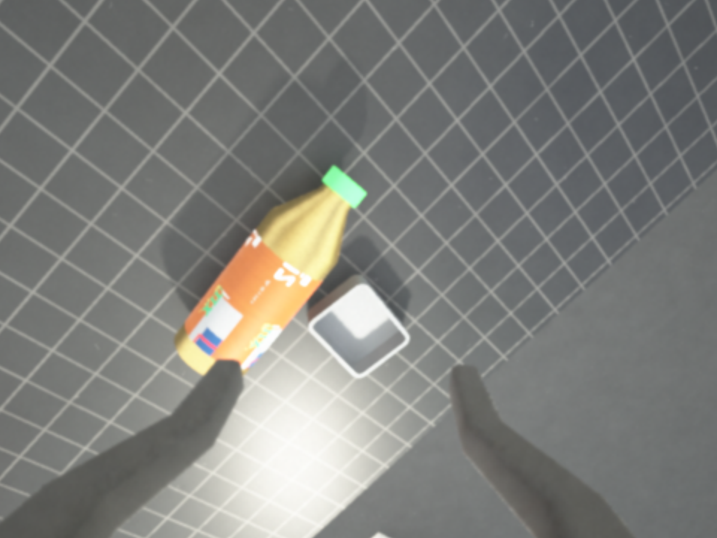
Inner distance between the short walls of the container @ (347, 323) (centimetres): 6.9
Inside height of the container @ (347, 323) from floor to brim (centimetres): 2.2
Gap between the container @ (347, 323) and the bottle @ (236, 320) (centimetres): 1.9
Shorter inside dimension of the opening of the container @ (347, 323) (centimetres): 5.7
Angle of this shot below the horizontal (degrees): 69
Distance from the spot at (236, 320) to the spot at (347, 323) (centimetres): 11.2
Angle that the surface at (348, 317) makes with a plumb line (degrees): 90
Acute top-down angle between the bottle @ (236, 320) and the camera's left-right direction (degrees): 50
